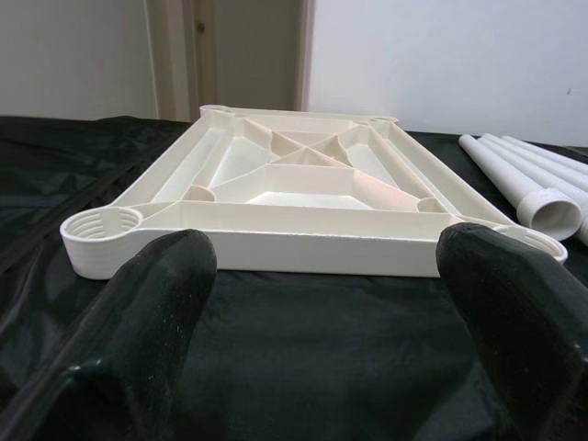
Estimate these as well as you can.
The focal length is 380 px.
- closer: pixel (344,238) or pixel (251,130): pixel (344,238)
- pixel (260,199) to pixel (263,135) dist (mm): 201
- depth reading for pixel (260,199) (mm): 377
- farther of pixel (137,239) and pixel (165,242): pixel (137,239)
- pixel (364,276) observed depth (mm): 273
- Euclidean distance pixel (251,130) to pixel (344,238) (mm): 363
